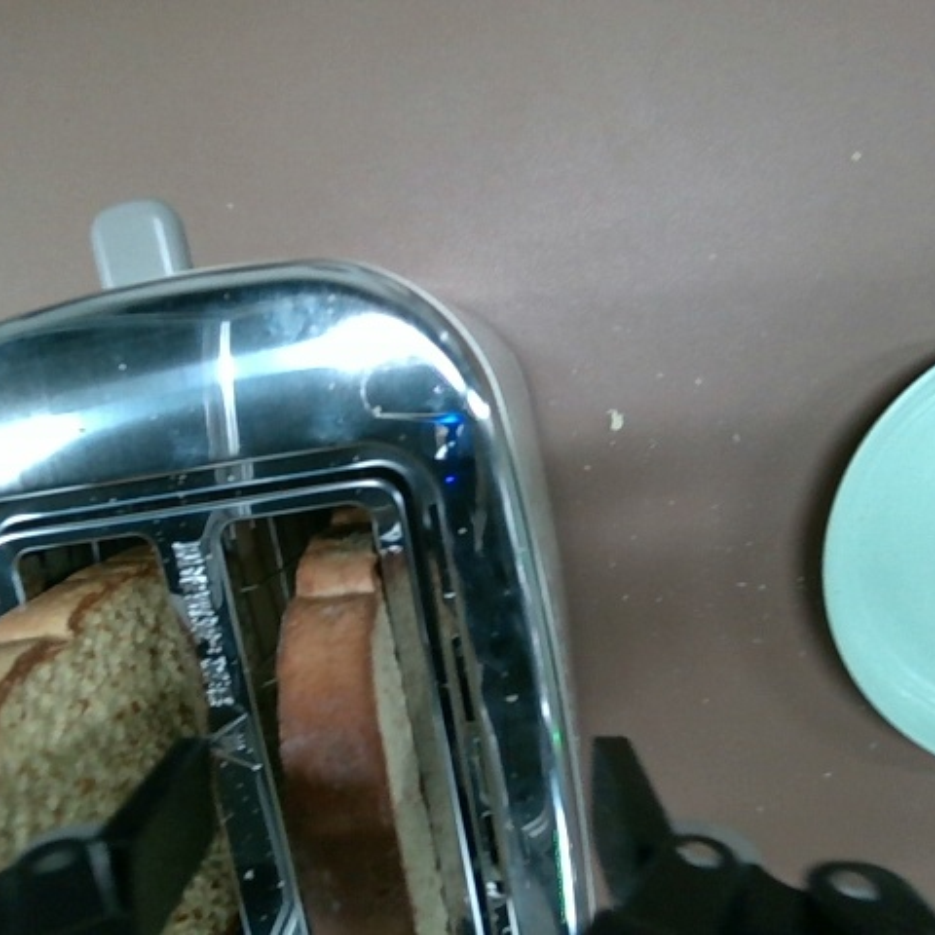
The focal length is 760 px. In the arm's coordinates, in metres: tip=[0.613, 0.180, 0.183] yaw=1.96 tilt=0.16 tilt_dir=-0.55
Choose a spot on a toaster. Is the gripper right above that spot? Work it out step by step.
Toaster: at (484, 507)
Spot straight below the gripper: (402, 761)
Gap right in the image ≈ 0.018 m
Gap up in the image ≈ 0.054 m
Image right, in the arm's axes = (cos(yaw), sin(yaw)) = (cos(1.96), sin(1.96)) = (-0.379, 0.925)
Image up, in the arm's axes = (-sin(yaw), cos(yaw)) = (-0.925, -0.379)
Move = gap right × image right + gap up × image up = 0.018 × (-0.379, 0.925) + 0.054 × (-0.925, -0.379) = (-0.057, -0.004) m
New position = tip + move = (0.613, 0.180) + (-0.057, -0.004) = (0.556, 0.176) m
Length of the move = √((-0.057)² + (-0.004)²) = 0.057 m
Lined up (within 0.02 m)? 0.057 ≥ 0.02, so no
